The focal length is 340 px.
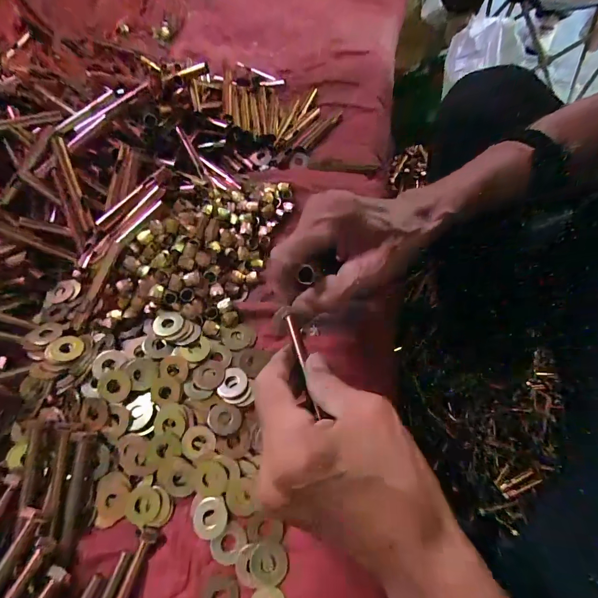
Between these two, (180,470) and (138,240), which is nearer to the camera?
(180,470)

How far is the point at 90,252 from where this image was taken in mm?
308

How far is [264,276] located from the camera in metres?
0.33

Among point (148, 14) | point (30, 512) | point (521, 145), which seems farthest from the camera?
point (148, 14)

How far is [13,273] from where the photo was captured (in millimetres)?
318

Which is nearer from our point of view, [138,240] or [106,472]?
[106,472]

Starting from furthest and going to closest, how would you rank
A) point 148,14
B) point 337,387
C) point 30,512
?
point 148,14
point 30,512
point 337,387

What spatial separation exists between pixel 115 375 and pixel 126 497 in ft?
0.29

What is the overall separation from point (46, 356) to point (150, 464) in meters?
0.13

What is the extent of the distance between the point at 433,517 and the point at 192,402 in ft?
0.60

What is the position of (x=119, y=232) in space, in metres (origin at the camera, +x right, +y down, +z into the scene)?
(-0.164, -0.061, 0.313)

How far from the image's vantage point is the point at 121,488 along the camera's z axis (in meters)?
0.25

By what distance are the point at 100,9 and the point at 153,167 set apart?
42.2 centimetres

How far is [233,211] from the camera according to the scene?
0.35m

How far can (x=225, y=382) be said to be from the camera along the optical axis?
0.910ft

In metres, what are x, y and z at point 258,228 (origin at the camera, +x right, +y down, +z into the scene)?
(-0.041, -0.072, 0.348)

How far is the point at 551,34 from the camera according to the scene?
4.223 feet

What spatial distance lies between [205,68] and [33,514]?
426 mm

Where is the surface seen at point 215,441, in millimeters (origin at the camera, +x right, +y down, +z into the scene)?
(-63, 107, 258)

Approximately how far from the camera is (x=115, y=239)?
0.31 meters

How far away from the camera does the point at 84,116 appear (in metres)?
0.33

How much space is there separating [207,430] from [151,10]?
644mm
